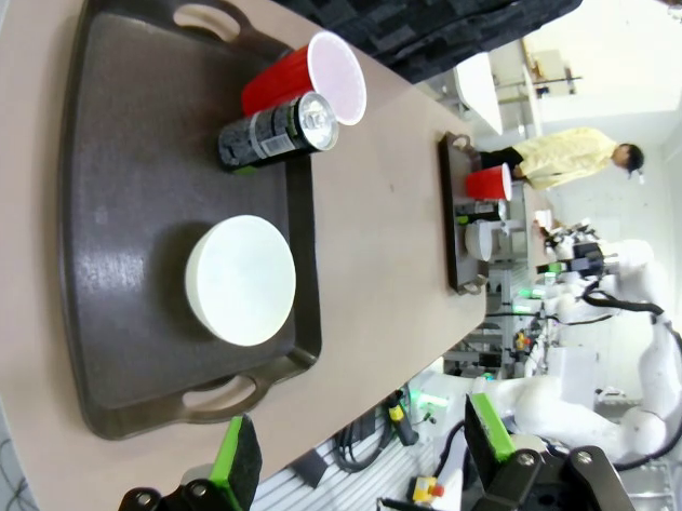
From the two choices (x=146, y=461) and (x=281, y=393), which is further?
(x=281, y=393)

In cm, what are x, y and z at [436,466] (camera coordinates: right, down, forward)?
(35.6, 77.8, 128.2)

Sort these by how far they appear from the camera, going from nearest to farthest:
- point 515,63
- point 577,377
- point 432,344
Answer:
point 432,344 < point 577,377 < point 515,63

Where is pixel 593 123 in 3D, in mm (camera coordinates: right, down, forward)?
(2487, -1309, 3153)

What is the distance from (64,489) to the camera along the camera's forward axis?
0.223m

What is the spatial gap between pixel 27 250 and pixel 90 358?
3.97 inches

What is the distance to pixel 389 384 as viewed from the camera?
0.680 m

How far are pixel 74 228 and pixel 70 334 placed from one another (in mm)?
83

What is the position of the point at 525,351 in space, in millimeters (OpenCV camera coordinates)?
(1421, 729, 2722)

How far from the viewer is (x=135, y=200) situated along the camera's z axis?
0.306 metres

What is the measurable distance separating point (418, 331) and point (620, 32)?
480.9cm

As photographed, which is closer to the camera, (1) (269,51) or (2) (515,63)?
(1) (269,51)

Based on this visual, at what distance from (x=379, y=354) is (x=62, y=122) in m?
0.578

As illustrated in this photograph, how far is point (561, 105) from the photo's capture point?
326.4 centimetres

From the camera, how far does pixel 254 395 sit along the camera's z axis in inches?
14.82

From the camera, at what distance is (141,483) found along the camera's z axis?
0.289m

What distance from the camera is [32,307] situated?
226 millimetres

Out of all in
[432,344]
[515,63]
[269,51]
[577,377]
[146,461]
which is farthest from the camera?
[515,63]

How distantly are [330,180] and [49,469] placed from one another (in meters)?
0.496

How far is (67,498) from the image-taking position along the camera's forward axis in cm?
22.3

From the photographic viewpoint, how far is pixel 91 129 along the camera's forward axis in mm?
266

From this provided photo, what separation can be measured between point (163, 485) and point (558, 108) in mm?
4124

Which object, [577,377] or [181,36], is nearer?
[181,36]
